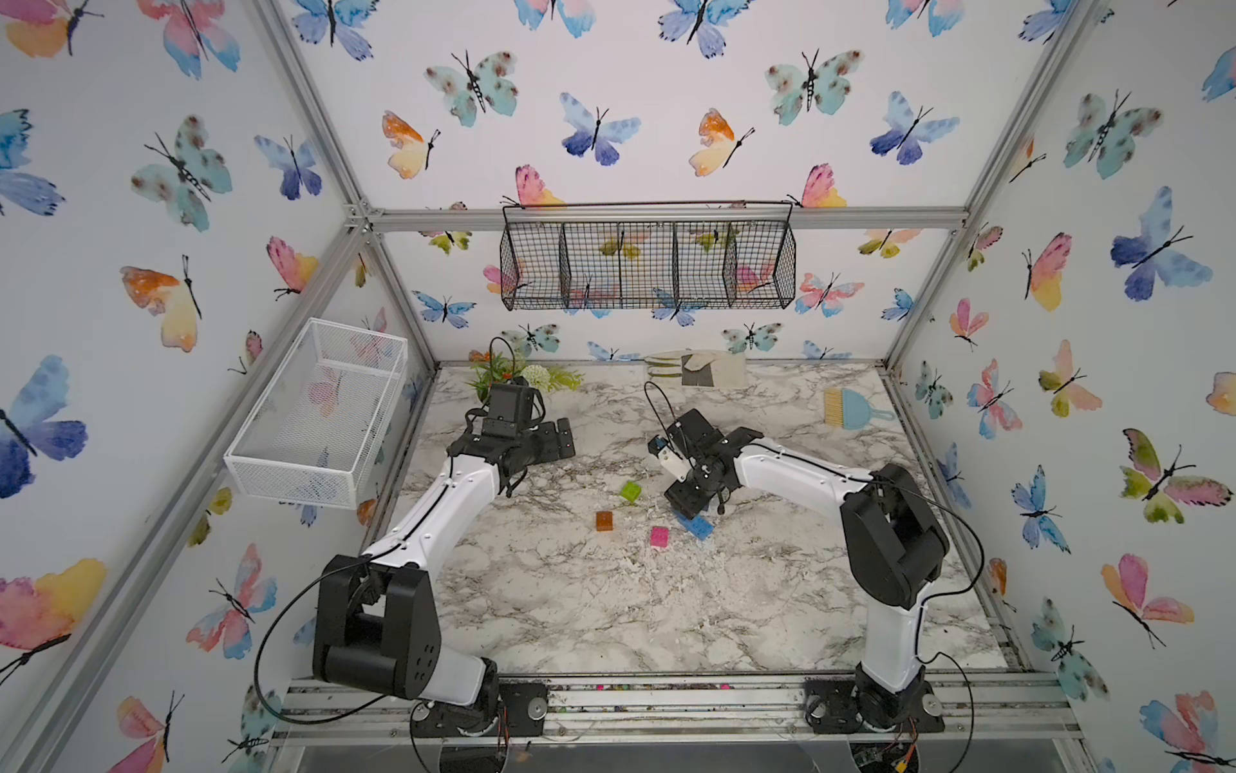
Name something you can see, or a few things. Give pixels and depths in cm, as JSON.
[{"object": "black wire basket", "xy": [754, 265], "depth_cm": 101.8}]
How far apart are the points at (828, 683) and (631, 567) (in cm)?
37.2
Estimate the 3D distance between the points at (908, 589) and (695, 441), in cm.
34.5
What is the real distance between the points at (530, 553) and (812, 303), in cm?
83.9
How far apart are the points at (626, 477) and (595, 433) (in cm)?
14.2
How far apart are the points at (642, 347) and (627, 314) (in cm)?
10.8
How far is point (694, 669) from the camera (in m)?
0.80
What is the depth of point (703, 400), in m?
1.16
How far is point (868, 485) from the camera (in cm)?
53.4
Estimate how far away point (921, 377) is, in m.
1.16
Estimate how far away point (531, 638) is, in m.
0.83
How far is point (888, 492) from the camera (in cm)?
55.5
